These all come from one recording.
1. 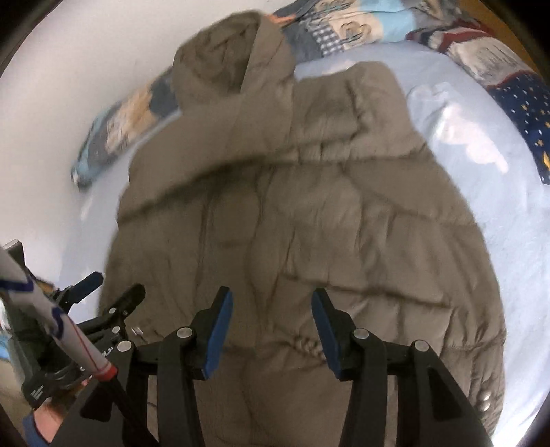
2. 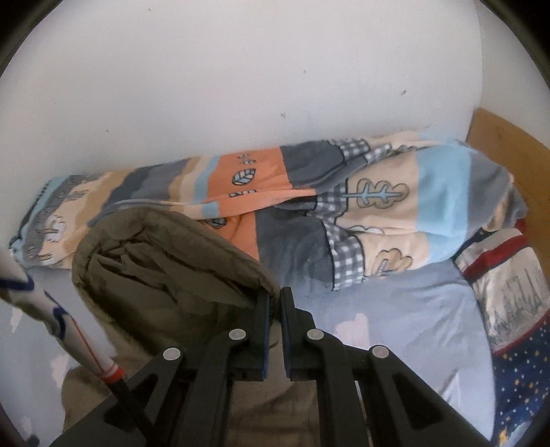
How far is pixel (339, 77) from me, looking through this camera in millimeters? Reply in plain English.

About 513 mm from the camera.

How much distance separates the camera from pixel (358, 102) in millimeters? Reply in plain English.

Pixel (358, 102) sits about 567 mm away.

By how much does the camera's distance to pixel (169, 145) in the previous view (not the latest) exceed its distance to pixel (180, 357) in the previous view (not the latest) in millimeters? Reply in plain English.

223 mm behind.

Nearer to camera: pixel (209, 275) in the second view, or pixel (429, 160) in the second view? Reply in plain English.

Should be pixel (209, 275) in the second view.

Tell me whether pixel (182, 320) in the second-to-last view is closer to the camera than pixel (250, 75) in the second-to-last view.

yep

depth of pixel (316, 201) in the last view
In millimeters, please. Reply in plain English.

Roughly 398 mm from the viewpoint.

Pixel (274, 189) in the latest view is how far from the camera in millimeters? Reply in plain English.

Looks like 404 mm.

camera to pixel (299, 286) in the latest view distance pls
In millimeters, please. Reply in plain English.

About 339 mm.

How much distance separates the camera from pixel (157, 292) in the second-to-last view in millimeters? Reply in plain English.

Pixel (157, 292) in the second-to-last view sits about 222 mm away.

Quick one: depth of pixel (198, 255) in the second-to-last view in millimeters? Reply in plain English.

I'd say 215 mm.

